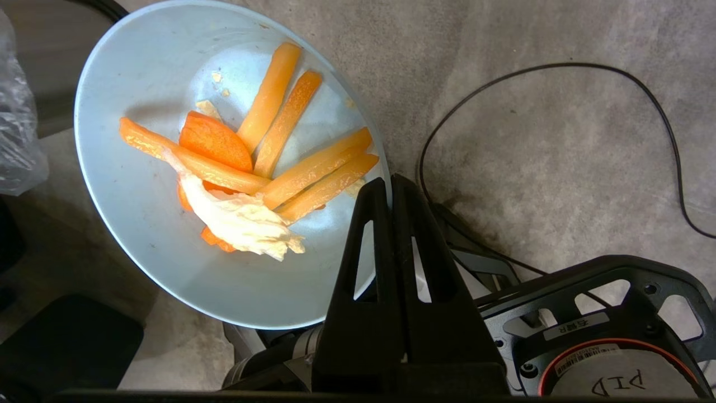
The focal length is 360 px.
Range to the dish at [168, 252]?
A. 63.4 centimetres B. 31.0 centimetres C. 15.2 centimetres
C

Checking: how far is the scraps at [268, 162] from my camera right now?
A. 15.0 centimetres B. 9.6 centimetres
A

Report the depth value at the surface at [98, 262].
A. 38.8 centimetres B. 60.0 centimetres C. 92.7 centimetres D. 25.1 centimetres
C

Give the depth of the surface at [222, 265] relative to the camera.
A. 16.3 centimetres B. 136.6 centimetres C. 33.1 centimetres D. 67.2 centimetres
A

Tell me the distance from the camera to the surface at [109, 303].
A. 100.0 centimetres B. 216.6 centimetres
A

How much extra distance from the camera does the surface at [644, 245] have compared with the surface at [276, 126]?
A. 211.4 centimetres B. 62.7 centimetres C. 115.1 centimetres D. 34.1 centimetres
B

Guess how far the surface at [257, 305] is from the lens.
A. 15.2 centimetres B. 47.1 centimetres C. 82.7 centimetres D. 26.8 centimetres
A

